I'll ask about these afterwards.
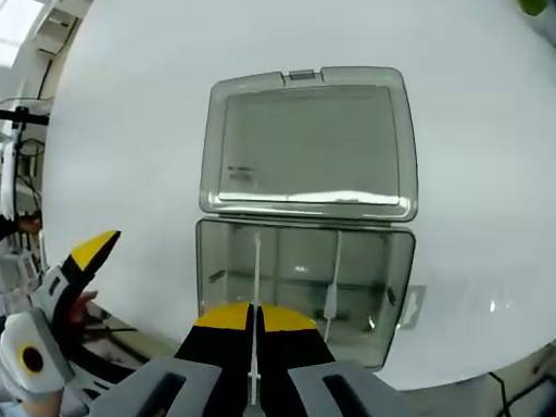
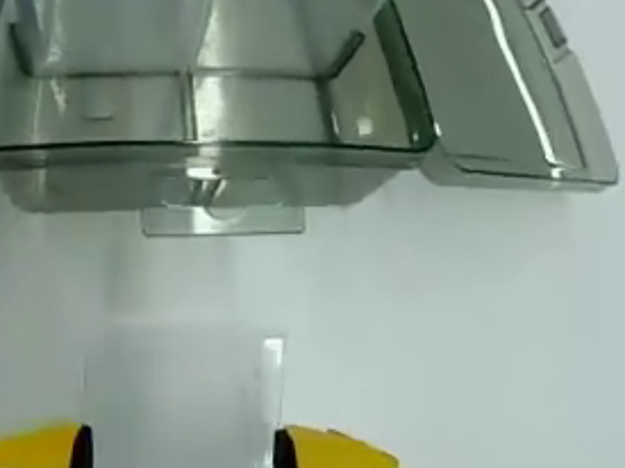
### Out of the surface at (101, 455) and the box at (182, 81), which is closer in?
surface at (101, 455)

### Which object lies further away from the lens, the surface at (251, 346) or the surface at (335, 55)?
surface at (335, 55)

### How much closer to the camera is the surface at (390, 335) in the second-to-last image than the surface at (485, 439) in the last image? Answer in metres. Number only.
0.026

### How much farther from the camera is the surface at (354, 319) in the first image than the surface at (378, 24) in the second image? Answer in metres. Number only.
0.041

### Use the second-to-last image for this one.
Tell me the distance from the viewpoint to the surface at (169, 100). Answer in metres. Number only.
0.231

